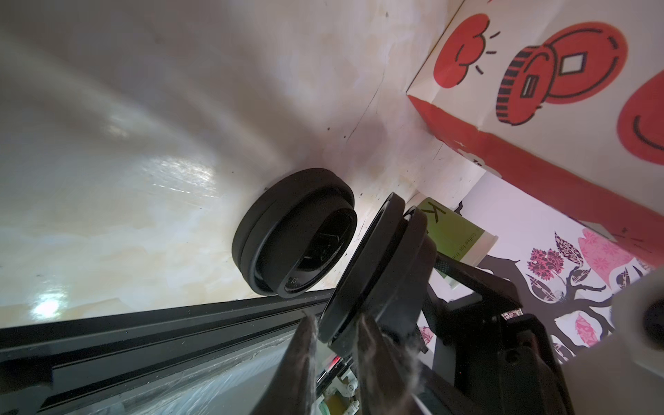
- Judging from the image, how far is the surface at column 363, row 104 from the surface at column 296, row 351? In mm, please. Reply in plain English.
- The distance separating the surface at column 363, row 104 and the surface at column 296, row 351 is roughly 125 mm.
- Give the 3D distance separating the surface at column 423, row 111 and the surface at column 544, row 86. In mm, please. Reply in plain English.
- The estimated distance from the surface at column 544, row 86 to the surface at column 423, row 111 is 73 mm.
- Give an estimate of the distance between the surface at column 526, row 335 and the surface at column 75, row 201. In mm, please. Reply in plain English.
- Going straight from the surface at column 526, row 335 to the surface at column 75, row 201 covers 233 mm.
- Hey, which is nearer the camera, the surface at column 296, row 351 or the surface at column 488, row 275? Reply in plain English.
- Out of the surface at column 296, row 351 and the surface at column 488, row 275, closest to the camera is the surface at column 296, row 351.
- What's the camera's distance to the surface at column 75, row 201? In mm, please. Reply in plain English.
- Relative to the camera, the surface at column 75, row 201 sits at a depth of 75 mm.
